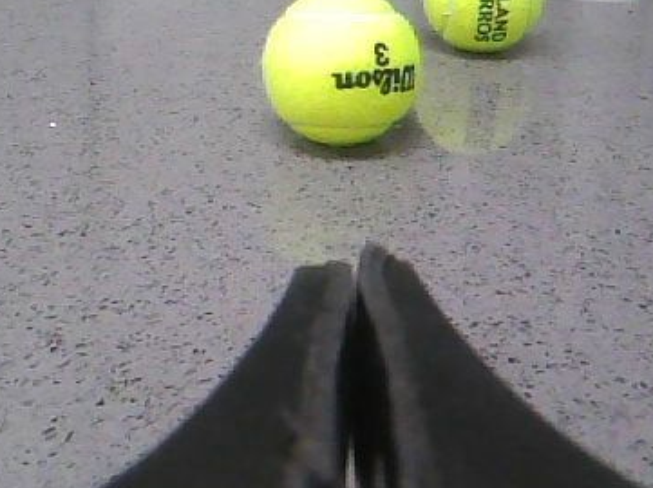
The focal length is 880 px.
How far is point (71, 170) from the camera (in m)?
0.361
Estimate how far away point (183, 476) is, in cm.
6.8
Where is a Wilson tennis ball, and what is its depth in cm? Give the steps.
Pixel: (340, 55)
Edges: (286, 10), (396, 120)
Size in pixels = √((396 − 286)² + (120 − 10)²) = 156 px
Real size ≈ 6.5 cm
Distance = focal length × real size ÷ size in pixels = 880 × 6.5 ÷ 156 = 36.7 cm
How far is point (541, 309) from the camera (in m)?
0.280
